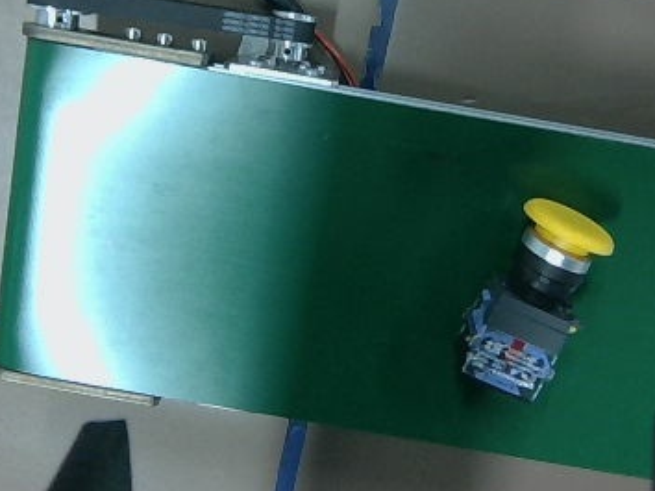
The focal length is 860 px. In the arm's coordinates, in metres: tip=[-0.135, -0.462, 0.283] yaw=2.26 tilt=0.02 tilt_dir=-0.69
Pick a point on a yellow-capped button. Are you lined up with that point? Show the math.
Yellow-capped button: at (561, 225)
Going straight down, the gripper lands at: (358, 203)
Error right in the image ≈ 0.083 m
Error up in the image ≈ -0.008 m
Image right, in the arm's axes = (cos(yaw), sin(yaw)) = (cos(2.26), sin(2.26)) = (-0.636, 0.772)
Image up, in the arm's axes = (-sin(yaw), cos(yaw)) = (-0.772, -0.636)
Move = error right × image right + error up × image up = 0.083 × (-0.636, 0.772) + (-0.008) × (-0.772, -0.636) = (-0.047, 0.069) m
Goal = tip + move = (-0.135, -0.462) + (-0.047, 0.069) = (-0.182, -0.393) m
Distance to move = √((-0.047)² + 0.069²) = 0.083 m
Lined up (within 0.02 m)? 0.083 ≥ 0.02, so no
